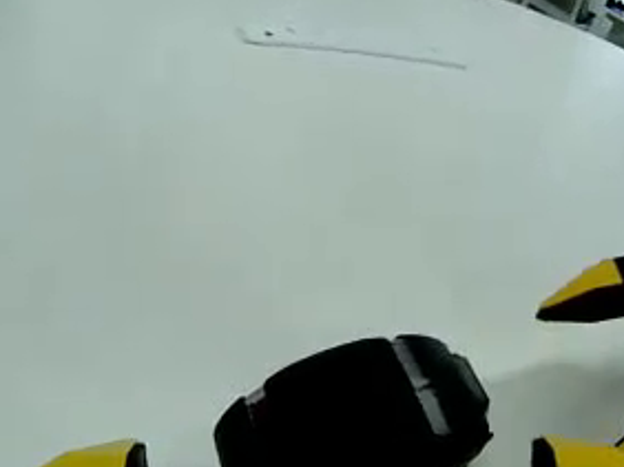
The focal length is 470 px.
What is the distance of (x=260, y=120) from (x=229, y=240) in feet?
0.424

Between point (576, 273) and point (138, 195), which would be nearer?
point (138, 195)

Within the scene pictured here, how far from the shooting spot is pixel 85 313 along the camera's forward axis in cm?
20.2

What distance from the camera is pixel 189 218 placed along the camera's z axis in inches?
10.30

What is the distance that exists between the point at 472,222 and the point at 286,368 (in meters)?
0.230

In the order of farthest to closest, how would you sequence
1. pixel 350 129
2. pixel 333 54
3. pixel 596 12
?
pixel 596 12 > pixel 333 54 > pixel 350 129

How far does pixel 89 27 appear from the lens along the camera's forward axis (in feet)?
1.342

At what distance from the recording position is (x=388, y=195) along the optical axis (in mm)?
320

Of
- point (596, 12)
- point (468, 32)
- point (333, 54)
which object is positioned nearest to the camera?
point (333, 54)

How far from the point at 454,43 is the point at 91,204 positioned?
0.583 metres

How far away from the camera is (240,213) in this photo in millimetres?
274

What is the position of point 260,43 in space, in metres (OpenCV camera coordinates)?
(-0.057, -0.196, 0.459)

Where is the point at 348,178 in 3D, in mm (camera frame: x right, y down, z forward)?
(25, -38, 324)

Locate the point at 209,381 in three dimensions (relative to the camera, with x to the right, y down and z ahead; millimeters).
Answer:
(-46, 64, 195)

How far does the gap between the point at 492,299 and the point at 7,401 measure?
0.265 meters

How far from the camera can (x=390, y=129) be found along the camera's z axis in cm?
38.9

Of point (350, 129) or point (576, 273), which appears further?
point (350, 129)

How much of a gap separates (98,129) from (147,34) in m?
0.177

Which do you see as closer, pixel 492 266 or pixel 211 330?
pixel 211 330

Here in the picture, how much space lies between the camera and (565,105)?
0.583m

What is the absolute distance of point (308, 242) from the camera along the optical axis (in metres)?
0.270

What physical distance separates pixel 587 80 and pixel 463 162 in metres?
0.588

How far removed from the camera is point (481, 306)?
0.864 ft
